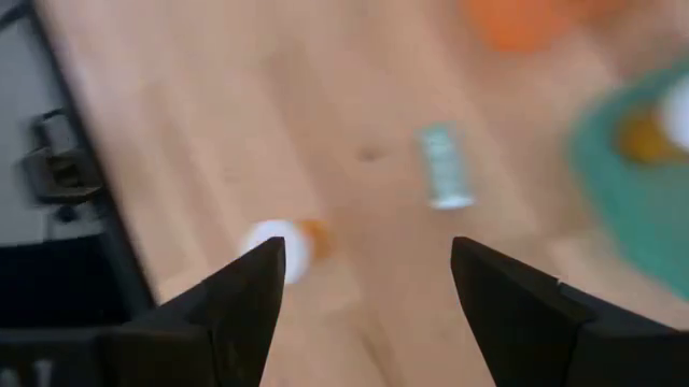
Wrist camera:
<question>Trimming one side off the image so that the teal bin at (637, 192) stays in, which side goes, the right or left?
A: left
B: right</question>
<answer>A</answer>
<question>If the gripper moved left, as seen from its wrist camera, would that carry it toward the white cap at (269, 229)?
A: yes
B: no</question>
<answer>A</answer>
